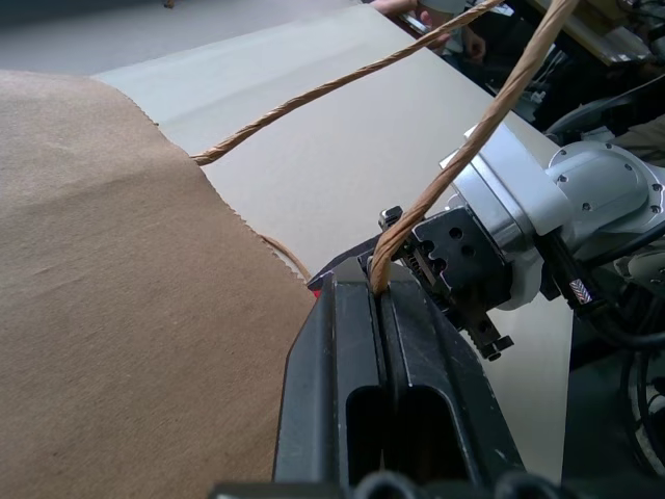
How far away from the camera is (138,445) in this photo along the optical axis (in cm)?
9.1

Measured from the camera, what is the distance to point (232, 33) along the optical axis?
14.54 inches

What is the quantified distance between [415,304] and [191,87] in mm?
290

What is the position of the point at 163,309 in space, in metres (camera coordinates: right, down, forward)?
(-0.045, 0.016, 0.109)

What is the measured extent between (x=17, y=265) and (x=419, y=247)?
0.128m

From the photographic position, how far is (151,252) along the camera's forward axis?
4.61 inches

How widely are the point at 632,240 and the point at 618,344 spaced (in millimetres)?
69

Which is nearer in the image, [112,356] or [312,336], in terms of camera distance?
[312,336]

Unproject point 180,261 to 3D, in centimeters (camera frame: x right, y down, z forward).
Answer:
(-4.4, 0.3, 11.9)

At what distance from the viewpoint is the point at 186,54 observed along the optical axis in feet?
1.058

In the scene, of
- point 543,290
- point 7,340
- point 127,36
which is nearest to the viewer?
point 7,340

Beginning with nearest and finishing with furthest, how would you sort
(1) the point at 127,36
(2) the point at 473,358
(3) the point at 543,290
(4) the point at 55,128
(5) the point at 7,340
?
(2) the point at 473,358
(5) the point at 7,340
(4) the point at 55,128
(3) the point at 543,290
(1) the point at 127,36

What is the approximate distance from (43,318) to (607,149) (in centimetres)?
25.8

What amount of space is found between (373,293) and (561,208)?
10.7cm

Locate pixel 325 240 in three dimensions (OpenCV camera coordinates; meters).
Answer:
(-0.004, -0.007, 0.275)

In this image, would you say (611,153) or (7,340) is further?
(611,153)

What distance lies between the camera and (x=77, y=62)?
269 mm

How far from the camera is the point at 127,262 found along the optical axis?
0.371 feet

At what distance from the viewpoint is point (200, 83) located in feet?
1.018

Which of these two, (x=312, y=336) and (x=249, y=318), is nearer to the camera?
(x=312, y=336)

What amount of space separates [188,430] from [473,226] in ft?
0.400

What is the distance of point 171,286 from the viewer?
11.4 cm

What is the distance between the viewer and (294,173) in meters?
0.299
